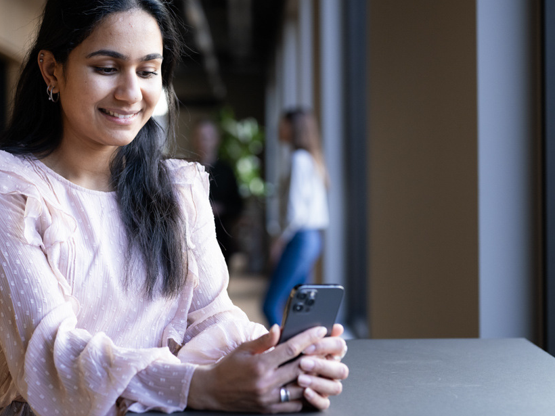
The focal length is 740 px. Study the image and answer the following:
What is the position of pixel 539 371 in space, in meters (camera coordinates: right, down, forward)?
(0.47, 0.29, 1.34)

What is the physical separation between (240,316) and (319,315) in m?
0.35

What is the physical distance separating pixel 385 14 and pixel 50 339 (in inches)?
80.6

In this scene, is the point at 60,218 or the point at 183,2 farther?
the point at 183,2

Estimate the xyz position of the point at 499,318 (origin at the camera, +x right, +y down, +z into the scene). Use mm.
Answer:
(564, 281, 1889)

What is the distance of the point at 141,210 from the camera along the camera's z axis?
59.6 inches

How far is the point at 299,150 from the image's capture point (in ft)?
15.6

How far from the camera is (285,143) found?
499 centimetres

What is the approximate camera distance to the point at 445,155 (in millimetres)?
2166

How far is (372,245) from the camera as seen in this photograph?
3197mm

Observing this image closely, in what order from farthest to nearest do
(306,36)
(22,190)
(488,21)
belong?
(306,36)
(488,21)
(22,190)

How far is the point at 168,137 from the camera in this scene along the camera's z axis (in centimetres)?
174

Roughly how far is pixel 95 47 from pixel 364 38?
11.4 ft

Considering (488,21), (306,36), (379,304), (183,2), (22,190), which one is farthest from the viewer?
(183,2)

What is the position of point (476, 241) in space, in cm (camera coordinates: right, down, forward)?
(51, 9, 190)

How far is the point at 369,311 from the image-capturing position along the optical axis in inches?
144

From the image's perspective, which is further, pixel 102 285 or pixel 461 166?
pixel 461 166

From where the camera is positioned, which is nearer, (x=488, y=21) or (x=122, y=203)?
(x=122, y=203)

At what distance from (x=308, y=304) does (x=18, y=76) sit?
870 millimetres

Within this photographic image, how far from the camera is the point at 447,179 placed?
2142 millimetres

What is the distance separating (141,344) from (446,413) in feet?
2.02

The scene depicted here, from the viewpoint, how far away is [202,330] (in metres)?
1.48

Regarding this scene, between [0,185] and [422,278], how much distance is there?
149 cm
